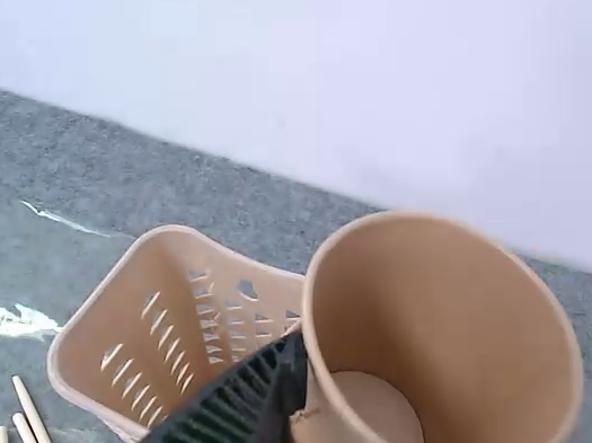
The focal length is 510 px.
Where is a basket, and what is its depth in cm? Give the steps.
Pixel: (105, 354)
Edge pixels: (60, 395), (249, 258)
Size in pixels = √((249 - 60)² + (395 - 258)²) = 233 px
Actual size ≈ 8.3 cm
Distance = focal length × actual size / size in pixels = 510 × 8.3 / 233 = 18.2 cm
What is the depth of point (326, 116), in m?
0.37
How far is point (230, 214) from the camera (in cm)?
40.7
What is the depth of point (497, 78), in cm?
30.7
